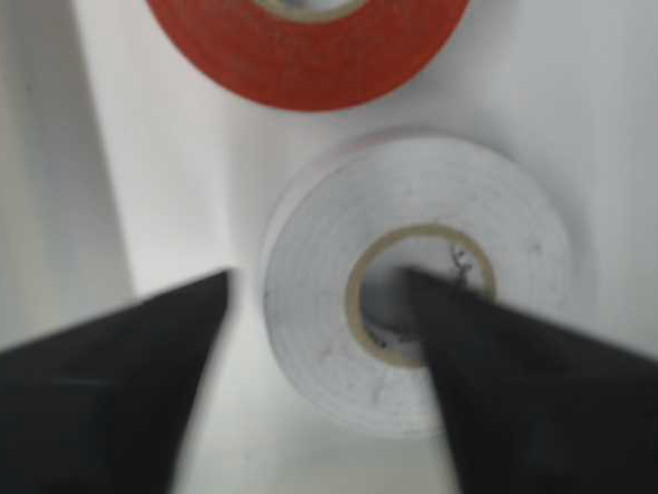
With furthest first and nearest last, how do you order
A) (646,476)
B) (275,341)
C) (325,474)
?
1. (325,474)
2. (275,341)
3. (646,476)

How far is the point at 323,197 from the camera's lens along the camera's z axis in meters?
0.163

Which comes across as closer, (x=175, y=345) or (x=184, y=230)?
(x=175, y=345)

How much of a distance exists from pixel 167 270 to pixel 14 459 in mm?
94

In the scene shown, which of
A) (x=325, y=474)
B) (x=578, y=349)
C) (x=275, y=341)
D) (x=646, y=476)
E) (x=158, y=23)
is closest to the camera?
(x=646, y=476)

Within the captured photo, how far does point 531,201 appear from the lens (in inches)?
6.69

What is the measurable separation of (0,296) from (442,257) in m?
0.105

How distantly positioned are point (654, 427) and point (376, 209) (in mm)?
94

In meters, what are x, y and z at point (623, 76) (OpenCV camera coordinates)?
(0.075, -0.043, 0.186)

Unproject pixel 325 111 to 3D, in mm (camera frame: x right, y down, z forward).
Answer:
(-1, -29, 158)

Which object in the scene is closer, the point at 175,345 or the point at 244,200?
the point at 175,345

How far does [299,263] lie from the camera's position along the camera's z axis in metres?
0.166

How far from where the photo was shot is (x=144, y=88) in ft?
0.555

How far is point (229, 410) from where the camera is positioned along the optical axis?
0.191 m

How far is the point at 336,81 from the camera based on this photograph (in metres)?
0.156

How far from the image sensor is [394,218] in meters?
0.166

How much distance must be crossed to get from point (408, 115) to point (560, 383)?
0.315ft

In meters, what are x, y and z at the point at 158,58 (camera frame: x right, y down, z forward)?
(-0.039, -0.043, 0.168)

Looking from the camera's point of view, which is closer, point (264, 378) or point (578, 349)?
point (578, 349)

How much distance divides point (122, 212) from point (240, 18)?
0.056 meters

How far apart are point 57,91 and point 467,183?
9.6 cm

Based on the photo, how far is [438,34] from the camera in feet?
0.511

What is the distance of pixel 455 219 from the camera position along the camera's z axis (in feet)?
0.553
